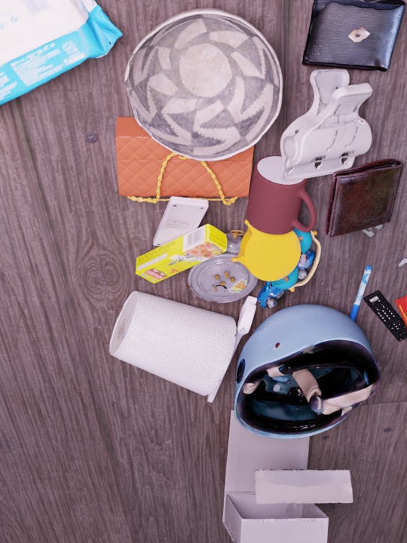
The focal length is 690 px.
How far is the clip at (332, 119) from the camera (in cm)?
88.1
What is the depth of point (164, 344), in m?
1.016
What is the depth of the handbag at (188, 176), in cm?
90.8
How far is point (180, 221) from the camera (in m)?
0.958
